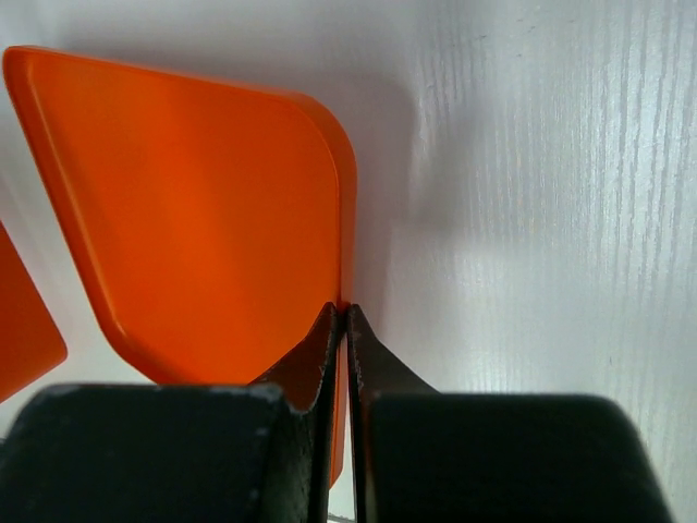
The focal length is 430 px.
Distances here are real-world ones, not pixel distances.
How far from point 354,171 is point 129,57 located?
131 millimetres

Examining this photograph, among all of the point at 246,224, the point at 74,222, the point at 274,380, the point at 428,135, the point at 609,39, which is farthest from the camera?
the point at 74,222

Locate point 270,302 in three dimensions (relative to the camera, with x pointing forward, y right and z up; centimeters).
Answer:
(20.0, -3.7, -1.9)

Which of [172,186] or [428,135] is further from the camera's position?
[172,186]

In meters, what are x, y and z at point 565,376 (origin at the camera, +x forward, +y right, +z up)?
(0.183, 0.093, -0.050)

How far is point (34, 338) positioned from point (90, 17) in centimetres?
21.9

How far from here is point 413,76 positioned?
0.511 feet

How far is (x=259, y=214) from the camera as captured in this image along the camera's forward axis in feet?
0.588

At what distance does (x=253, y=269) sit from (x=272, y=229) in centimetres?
2.7

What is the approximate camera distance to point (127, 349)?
0.274 m

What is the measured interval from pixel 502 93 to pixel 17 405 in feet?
1.539

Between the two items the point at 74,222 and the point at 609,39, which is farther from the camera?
the point at 74,222

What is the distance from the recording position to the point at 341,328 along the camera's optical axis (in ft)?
0.425

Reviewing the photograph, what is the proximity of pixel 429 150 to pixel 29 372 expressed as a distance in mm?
308

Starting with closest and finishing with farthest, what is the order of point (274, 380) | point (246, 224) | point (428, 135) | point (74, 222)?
point (274, 380), point (428, 135), point (246, 224), point (74, 222)

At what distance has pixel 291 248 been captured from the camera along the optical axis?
17.9 cm

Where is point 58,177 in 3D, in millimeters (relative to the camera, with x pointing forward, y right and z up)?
(229, -158, 45)

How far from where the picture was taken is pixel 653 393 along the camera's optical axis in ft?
0.566

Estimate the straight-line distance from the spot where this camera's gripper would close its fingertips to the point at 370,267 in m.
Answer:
0.050

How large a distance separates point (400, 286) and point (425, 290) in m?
0.011

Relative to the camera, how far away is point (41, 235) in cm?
27.1

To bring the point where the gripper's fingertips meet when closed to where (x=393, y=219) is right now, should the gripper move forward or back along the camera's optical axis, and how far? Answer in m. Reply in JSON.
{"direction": "forward", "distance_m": 0.032}

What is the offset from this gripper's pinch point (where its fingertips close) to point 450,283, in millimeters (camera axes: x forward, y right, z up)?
(35, 46, 8)

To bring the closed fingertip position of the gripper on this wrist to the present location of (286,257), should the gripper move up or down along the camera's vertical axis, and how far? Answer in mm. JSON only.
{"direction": "up", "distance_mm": 19}

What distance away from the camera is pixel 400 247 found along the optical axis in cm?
18.6

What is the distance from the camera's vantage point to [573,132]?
0.145m

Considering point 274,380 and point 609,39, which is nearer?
point 274,380
